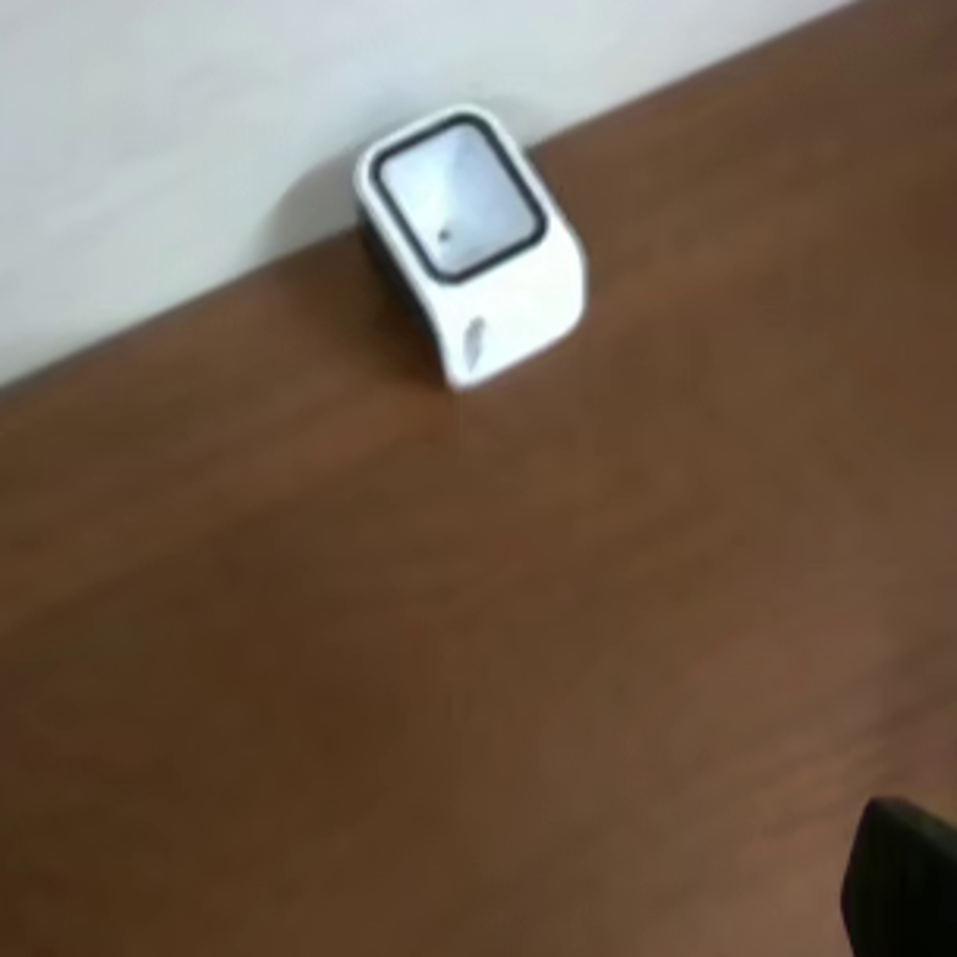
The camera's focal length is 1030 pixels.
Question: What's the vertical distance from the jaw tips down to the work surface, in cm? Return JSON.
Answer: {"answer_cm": 38.7}

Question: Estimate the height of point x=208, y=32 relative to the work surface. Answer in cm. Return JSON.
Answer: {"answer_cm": 16.6}

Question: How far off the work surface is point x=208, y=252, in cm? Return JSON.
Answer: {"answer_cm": 2.9}

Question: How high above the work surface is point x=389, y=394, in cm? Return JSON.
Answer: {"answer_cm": 0.0}

